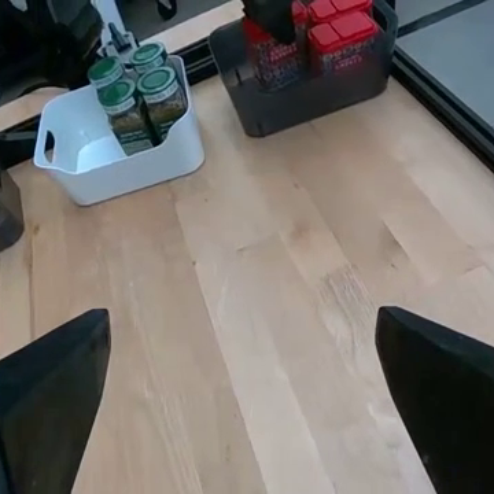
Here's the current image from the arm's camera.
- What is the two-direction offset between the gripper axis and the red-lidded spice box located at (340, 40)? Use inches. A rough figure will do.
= right: 5 / up: 4
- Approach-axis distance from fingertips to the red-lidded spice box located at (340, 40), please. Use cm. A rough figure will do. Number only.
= 42
